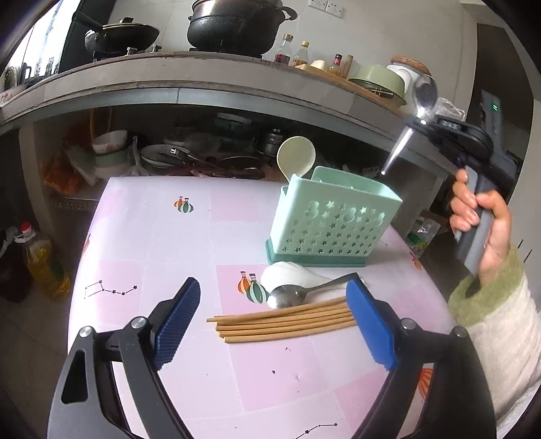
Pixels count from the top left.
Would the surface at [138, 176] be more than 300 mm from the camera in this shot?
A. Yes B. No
A
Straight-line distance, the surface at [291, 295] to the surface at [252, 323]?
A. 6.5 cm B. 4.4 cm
A
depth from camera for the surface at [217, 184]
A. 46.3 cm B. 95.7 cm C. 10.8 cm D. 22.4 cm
A
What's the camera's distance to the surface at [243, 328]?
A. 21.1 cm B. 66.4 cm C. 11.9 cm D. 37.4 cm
A
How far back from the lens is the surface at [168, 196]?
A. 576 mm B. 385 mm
B
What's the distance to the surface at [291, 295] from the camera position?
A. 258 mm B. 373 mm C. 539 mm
A
